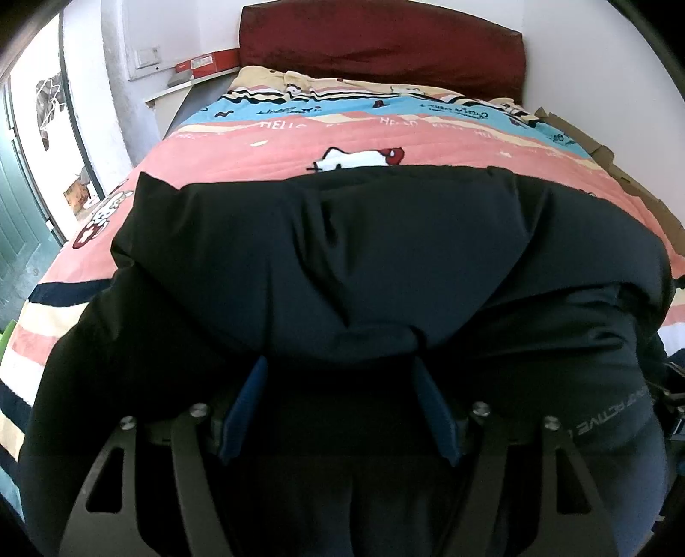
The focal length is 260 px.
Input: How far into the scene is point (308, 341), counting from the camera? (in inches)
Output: Roughly 4.1 inches.
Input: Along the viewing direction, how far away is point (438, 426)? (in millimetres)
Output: Maybe 75 millimetres.
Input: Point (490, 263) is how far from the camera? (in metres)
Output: About 0.101 metres.
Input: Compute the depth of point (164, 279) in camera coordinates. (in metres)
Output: Roughly 0.094 metres from the viewpoint.
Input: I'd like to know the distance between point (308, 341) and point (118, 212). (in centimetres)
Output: 40.4 centimetres or so.
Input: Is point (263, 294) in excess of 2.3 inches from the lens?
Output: yes
